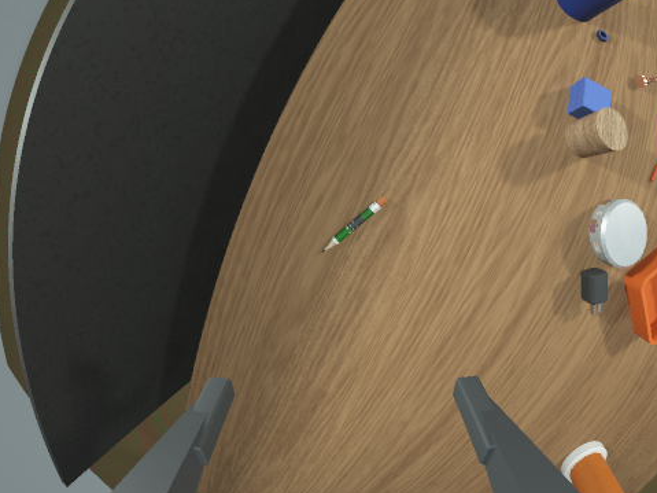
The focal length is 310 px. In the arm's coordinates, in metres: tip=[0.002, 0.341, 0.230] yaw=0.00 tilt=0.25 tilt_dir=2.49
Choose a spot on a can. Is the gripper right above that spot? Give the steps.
Can: at (617, 232)
Where the gripper would land: (387, 262)
Gap right in the picture ~ 0.284 m
Gap up in the picture ~ 0.055 m
Picture right, in the arm's axes = (cos(yaw), sin(yaw)) = (cos(0.00), sin(0.00)) = (1.000, 0.000)
Picture up, in the arm's axes = (-sin(yaw), cos(yaw)) = (0.000, 1.000)
Move = gap right * picture right + gap up * picture up = 0.284 * (1.000, 0.000) + 0.055 * (0.000, 1.000) = (0.284, 0.055) m
Target = tip + move = (0.002, 0.341) + (0.284, 0.055) = (0.286, 0.396) m
Length of the move = sqrt(0.284**2 + 0.055**2) = 0.289 m
Lined up (within 0.02 m)? 0.289 >= 0.02, so no
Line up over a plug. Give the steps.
Plug: at (594, 287)
Where the gripper would land: (387, 262)
Gap right in the picture ~ 0.258 m
Gap up in the picture ~ -0.012 m
Picture right, in the arm's axes = (cos(yaw), sin(yaw)) = (cos(0.00), sin(0.00)) = (1.000, 0.000)
Picture up, in the arm's axes = (-sin(yaw), cos(yaw)) = (0.000, 1.000)
Move = gap right * picture right + gap up * picture up = 0.258 * (1.000, 0.000) + (-0.012) * (0.000, 1.000) = (0.258, -0.012) m
Target = tip + move = (0.002, 0.341) + (0.258, -0.012) = (0.260, 0.329) m
Length of the move = sqrt(0.258**2 + (-0.012)**2) = 0.258 m
Already lined up (within 0.02 m)? 0.258 >= 0.02, so no
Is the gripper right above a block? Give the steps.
Block: at (587, 98)
Where the gripper would land: (387, 262)
Gap right in the picture ~ 0.237 m
Gap up in the picture ~ 0.207 m
Picture right, in the arm's axes = (cos(yaw), sin(yaw)) = (cos(0.00), sin(0.00)) = (1.000, 0.000)
Picture up, in the arm's axes = (-sin(yaw), cos(yaw)) = (0.000, 1.000)
Move = gap right * picture right + gap up * picture up = 0.237 * (1.000, 0.000) + 0.207 * (0.000, 1.000) = (0.237, 0.207) m
Target = tip + move = (0.002, 0.341) + (0.237, 0.207) = (0.239, 0.548) m
Length of the move = sqrt(0.237**2 + 0.207**2) = 0.315 m
Lined up (within 0.02 m)? 0.315 >= 0.02, so no
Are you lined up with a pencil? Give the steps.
Pencil: at (355, 223)
Where the gripper would land: (387, 262)
Gap right in the picture ~ -0.035 m
Gap up in the picture ~ 0.046 m
Picture right, in the arm's axes = (cos(yaw), sin(yaw)) = (cos(0.00), sin(0.00)) = (1.000, 0.000)
Picture up, in the arm's axes = (-sin(yaw), cos(yaw)) = (0.000, 1.000)
Move = gap right * picture right + gap up * picture up = -0.035 * (1.000, 0.000) + 0.046 * (0.000, 1.000) = (-0.035, 0.046) m
Target = tip + move = (0.002, 0.341) + (-0.035, 0.046) = (-0.033, 0.387) m
Length of the move = sqrt((-0.035)**2 + 0.046**2) = 0.058 m
Lined up (within 0.02 m)? 0.058 >= 0.02, so no
